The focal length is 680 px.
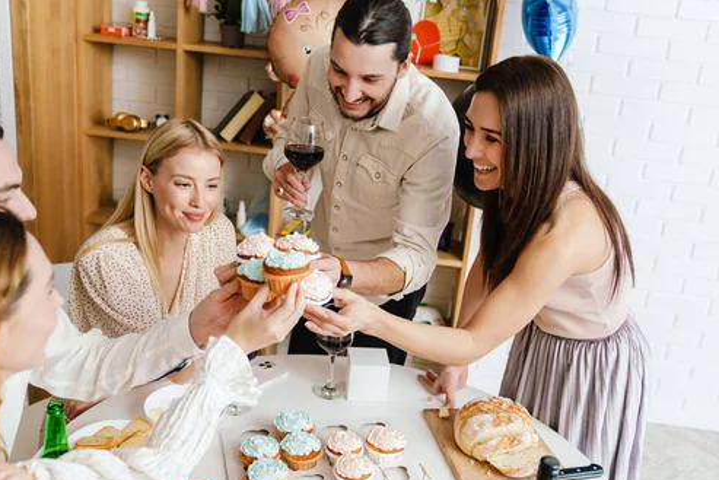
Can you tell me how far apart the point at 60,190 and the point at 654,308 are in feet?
10.8

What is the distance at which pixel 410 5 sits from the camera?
141 inches

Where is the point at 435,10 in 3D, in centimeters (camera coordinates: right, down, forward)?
(40, -120, 355)

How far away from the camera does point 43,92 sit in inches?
137

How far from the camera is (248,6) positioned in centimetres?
335

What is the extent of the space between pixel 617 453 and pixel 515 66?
3.91ft

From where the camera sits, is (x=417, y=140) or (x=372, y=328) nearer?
(x=372, y=328)

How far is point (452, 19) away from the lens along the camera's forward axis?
355 cm

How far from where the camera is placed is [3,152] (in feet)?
5.60

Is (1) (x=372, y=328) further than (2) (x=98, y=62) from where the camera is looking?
No

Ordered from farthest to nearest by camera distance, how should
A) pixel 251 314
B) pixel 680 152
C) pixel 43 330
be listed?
pixel 680 152 > pixel 251 314 > pixel 43 330

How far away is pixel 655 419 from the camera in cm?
382

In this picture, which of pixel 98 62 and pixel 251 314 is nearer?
pixel 251 314

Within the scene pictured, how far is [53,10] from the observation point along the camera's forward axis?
3438 mm

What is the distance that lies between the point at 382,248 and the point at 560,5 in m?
1.39

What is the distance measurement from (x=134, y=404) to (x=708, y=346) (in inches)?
123

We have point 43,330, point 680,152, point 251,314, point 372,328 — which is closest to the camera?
point 43,330

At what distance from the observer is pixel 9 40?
3.36 m

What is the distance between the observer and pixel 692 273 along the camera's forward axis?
3.58 meters

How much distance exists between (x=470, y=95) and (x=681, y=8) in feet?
4.76

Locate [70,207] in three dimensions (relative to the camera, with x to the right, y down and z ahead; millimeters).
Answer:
(-1613, -179, 3832)

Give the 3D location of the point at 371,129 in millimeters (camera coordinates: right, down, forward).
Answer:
(43, -404, 2476)

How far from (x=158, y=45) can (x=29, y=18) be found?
1.96 feet
